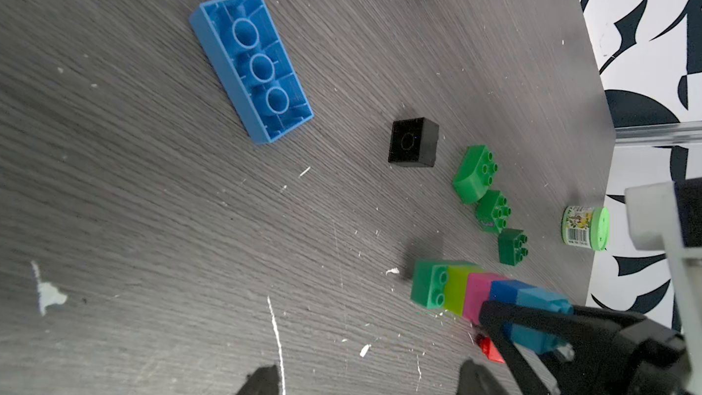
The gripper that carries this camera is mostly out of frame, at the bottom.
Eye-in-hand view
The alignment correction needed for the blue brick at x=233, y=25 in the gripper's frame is 6.2 cm left and 8.6 cm up.
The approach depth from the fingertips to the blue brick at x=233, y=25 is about 11.1 cm.
